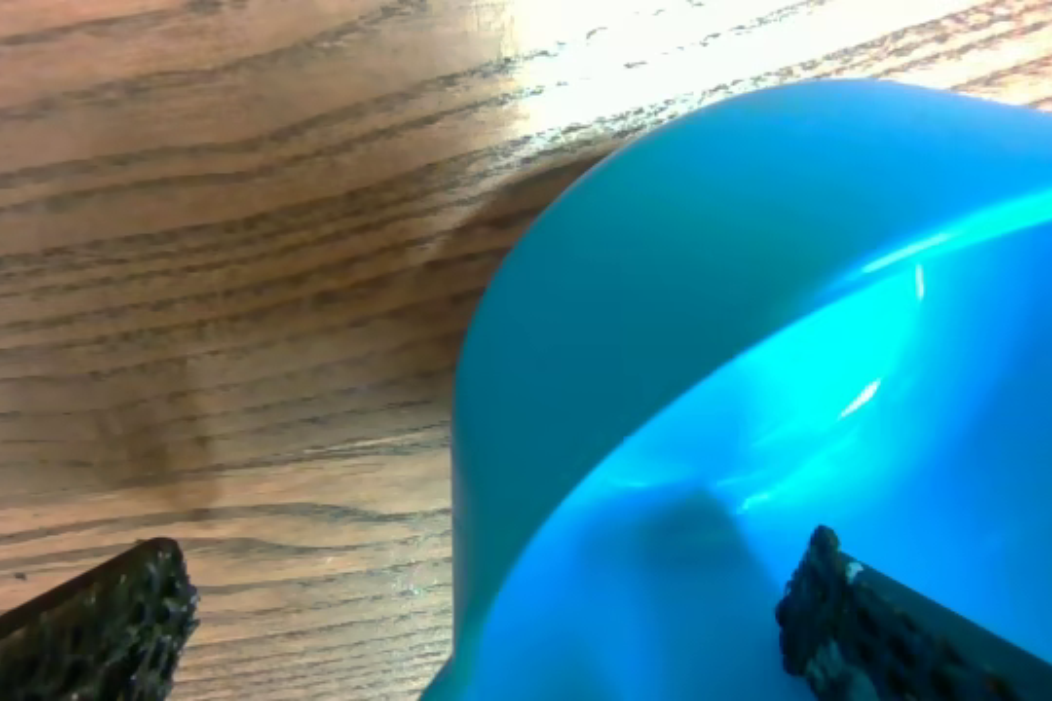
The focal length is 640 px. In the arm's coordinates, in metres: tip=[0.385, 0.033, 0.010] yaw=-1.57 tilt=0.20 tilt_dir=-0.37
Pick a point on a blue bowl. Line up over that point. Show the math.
Blue bowl: pixel (782, 376)
Going straight down, the gripper lands at: (489, 516)
Offset right in the image ≈ 0.051 m
Offset up in the image ≈ 0.025 m
Image right, in the arm's axes = (cos(yaw), sin(yaw)) = (cos(-1.57), sin(-1.57)) = (0.001, -1.000)
Image up, in the arm's axes = (-sin(yaw), cos(yaw)) = (1.000, 0.001)
Move = offset right * image right + offset up * image up = 0.051 * (0.001, -1.000) + 0.025 * (1.000, 0.001) = (0.025, -0.051) m
New position = tip + move = (0.385, 0.033) + (0.025, -0.051) = (0.410, -0.018) m
Distance to move = sqrt(0.025^2 + (-0.051)^2) = 0.057 m
Lined up already (within 0.02 m)? 0.057 >= 0.02, so no
